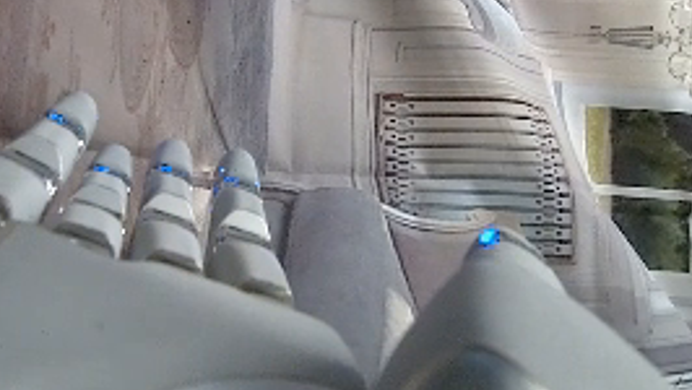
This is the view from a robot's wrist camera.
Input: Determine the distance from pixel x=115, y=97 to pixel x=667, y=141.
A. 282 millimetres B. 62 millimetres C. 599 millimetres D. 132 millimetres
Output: C. 599 millimetres
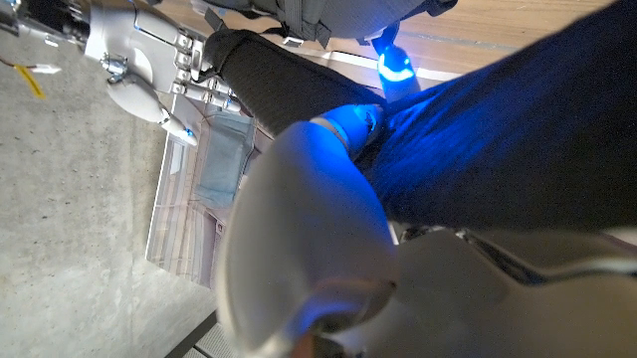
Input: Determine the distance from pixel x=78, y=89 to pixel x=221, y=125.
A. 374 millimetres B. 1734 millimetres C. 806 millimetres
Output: A. 374 millimetres
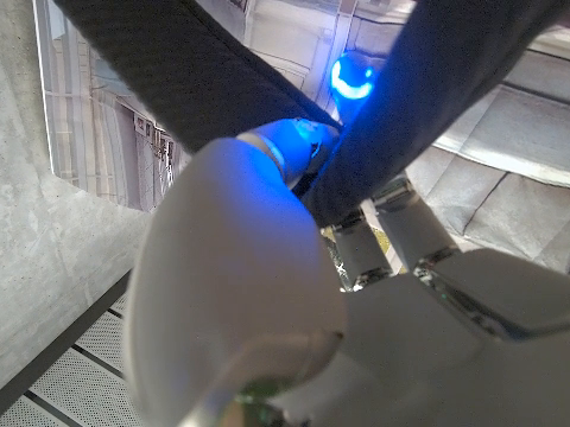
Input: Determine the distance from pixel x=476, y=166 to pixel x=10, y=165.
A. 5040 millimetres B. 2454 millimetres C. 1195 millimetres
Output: C. 1195 millimetres
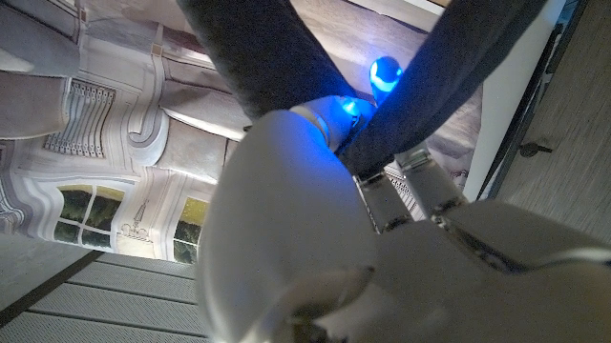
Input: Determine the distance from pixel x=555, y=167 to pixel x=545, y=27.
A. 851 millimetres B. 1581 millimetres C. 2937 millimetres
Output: A. 851 millimetres
